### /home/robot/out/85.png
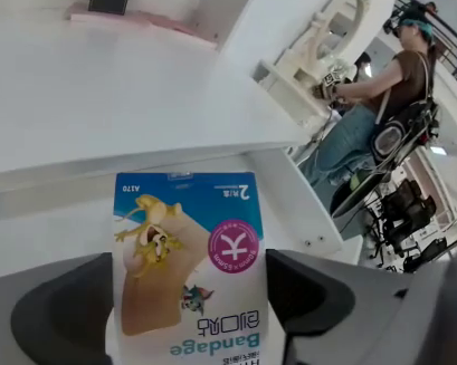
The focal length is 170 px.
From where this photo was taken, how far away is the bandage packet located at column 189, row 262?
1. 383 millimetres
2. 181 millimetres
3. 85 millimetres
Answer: 3.
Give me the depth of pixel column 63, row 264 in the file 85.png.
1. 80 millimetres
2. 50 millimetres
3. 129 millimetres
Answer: 2.
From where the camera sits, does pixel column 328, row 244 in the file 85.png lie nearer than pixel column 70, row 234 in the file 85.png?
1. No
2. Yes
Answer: 1.
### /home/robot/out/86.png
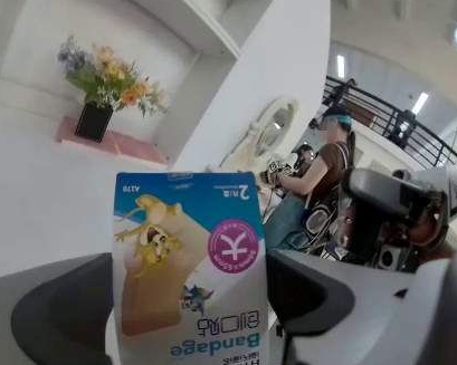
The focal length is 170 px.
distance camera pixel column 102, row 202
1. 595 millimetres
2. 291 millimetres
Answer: 2.
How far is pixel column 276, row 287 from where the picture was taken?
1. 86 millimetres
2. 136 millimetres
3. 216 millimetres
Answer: 1.
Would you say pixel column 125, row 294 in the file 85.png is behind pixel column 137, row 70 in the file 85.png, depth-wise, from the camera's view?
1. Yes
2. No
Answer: 2.
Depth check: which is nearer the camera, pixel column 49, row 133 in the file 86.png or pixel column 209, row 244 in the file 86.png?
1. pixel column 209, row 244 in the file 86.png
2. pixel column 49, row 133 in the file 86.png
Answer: 1.
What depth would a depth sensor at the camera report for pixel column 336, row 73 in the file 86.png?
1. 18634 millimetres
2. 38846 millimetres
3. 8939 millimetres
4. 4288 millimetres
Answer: 4.
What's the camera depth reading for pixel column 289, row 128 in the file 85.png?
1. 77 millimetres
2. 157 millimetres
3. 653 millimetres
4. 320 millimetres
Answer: 4.
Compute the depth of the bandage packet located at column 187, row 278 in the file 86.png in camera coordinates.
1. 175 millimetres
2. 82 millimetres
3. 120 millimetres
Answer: 2.
